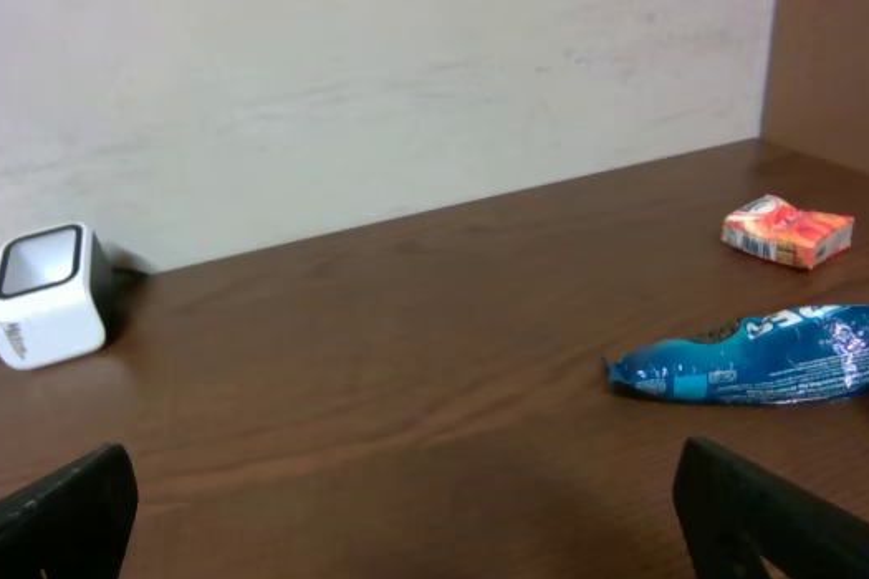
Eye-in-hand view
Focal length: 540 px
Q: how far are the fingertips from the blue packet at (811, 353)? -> 30.5 cm
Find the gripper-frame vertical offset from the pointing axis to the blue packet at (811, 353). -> down by 8.0 cm
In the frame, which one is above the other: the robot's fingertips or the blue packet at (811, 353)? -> the blue packet at (811, 353)
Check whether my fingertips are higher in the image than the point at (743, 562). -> yes
